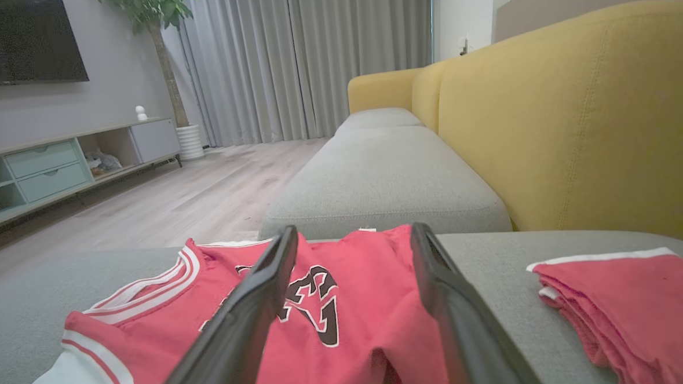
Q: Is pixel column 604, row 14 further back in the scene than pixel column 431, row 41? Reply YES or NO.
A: NO
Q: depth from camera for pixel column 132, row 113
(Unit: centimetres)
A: ~274 cm
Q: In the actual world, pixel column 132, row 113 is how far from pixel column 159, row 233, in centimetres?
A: ~191 cm
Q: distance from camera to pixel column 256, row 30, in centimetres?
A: ~343 cm
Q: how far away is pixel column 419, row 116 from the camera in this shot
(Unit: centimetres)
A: ~203 cm
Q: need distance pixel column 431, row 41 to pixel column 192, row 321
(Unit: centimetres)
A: ~369 cm
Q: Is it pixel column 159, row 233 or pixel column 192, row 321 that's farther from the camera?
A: pixel column 159, row 233
